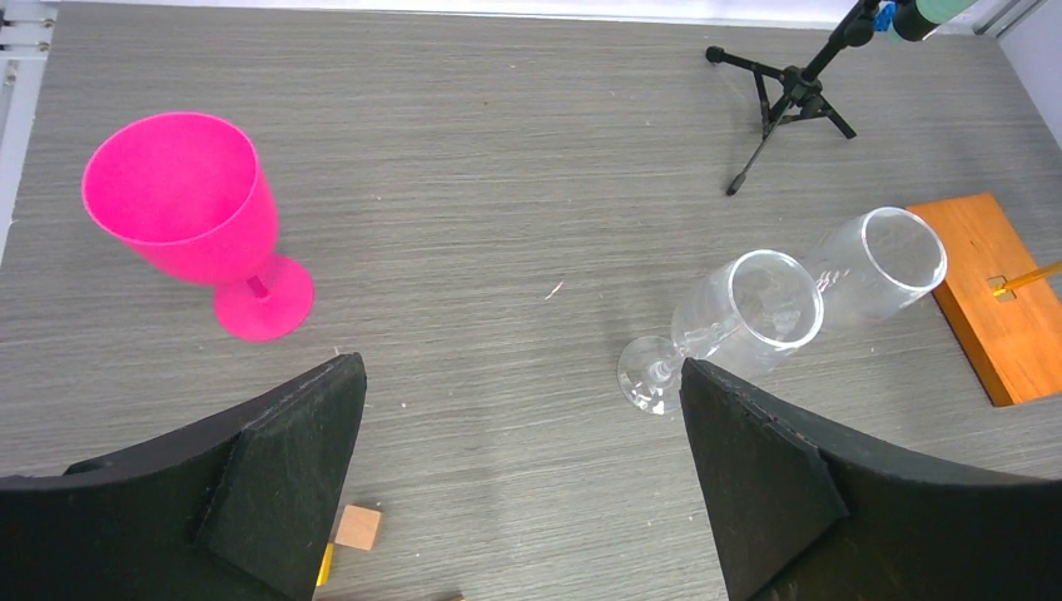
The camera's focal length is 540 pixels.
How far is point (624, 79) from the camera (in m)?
0.585
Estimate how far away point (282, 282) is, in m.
0.435
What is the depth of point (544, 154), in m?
0.529
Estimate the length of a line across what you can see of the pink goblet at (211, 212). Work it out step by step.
Physical span ≈ 18.0 cm
Edge pixels: (115, 134), (314, 295)
Span in the image = √((314 - 115)² + (295 - 134)²) = 256 px
